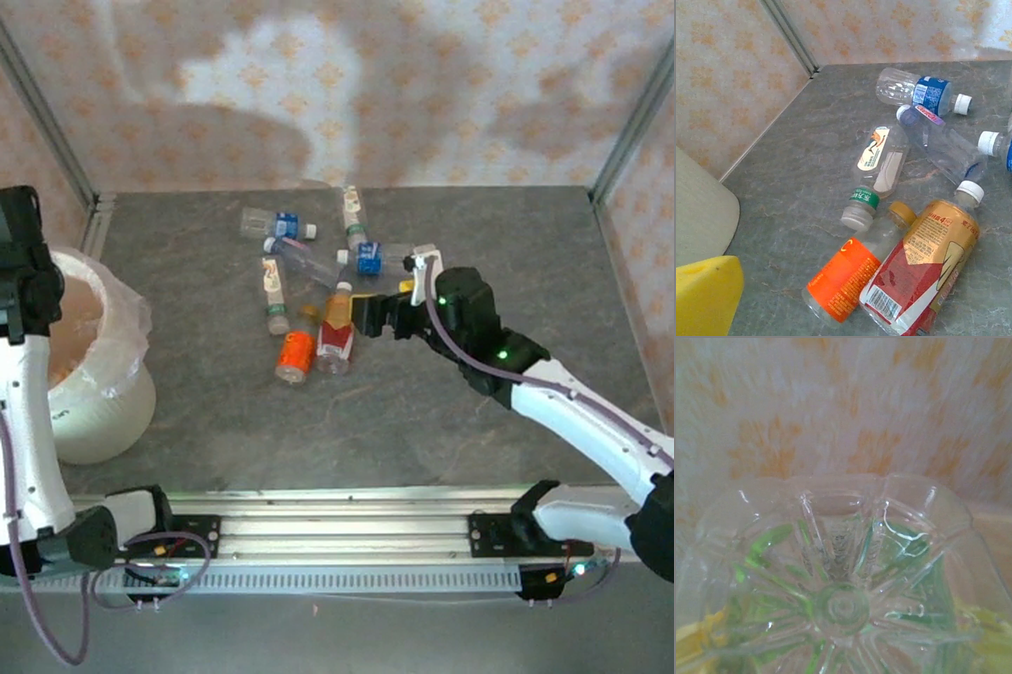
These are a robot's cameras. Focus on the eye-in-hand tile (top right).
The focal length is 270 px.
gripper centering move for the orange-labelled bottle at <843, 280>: Left: 37 mm, down: 168 mm
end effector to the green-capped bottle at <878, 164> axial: 274 mm
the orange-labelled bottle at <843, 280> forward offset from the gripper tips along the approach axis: 142 mm
